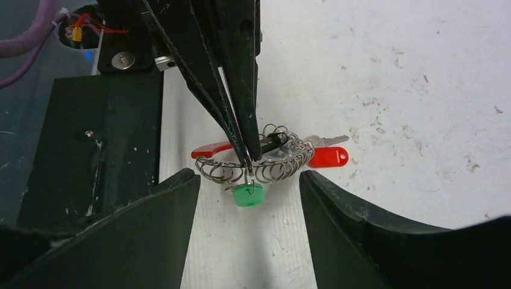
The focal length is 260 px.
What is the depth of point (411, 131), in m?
0.311
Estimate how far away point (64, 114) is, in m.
0.308
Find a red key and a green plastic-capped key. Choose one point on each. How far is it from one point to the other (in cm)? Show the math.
Red key: pixel (331, 156), depth: about 28.5 cm
Green plastic-capped key: pixel (249, 197), depth: about 18.2 cm
Difference in the image plane: about 9.1 cm
Depth difference = 28.5 - 18.2 = 10.3 cm
Straight-line distance = sqrt(difference in the image plane^2 + depth difference^2) = sqrt(9.1^2 + 10.3^2) = 13.7 cm
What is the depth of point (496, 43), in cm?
37.7
